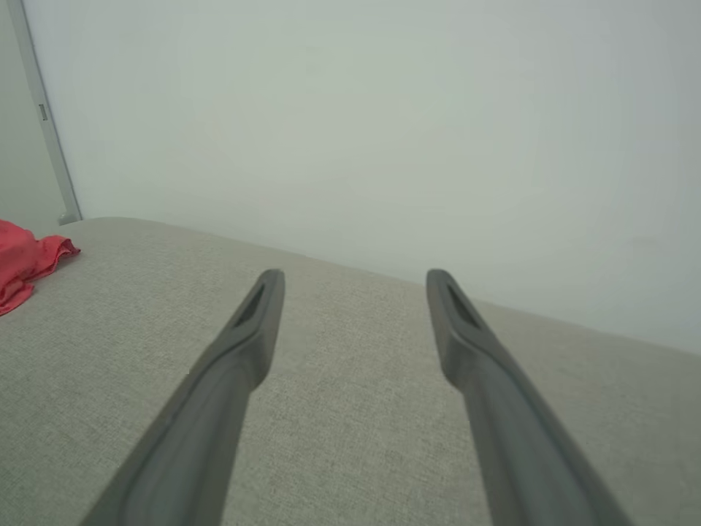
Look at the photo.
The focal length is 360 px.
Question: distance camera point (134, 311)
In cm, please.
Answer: Maybe 36.8 centimeters.

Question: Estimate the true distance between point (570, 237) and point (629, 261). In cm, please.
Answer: roughly 8.7 centimeters

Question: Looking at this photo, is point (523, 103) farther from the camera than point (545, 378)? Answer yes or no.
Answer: yes

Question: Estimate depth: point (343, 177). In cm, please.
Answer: 61.9 centimeters.

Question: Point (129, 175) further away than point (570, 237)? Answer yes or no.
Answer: yes

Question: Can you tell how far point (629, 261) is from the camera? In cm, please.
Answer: 50.3 centimeters.

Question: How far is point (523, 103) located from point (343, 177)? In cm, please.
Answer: Best guess: 29.4 centimeters.

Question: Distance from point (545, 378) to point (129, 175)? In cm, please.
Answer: approx 91.1 centimeters

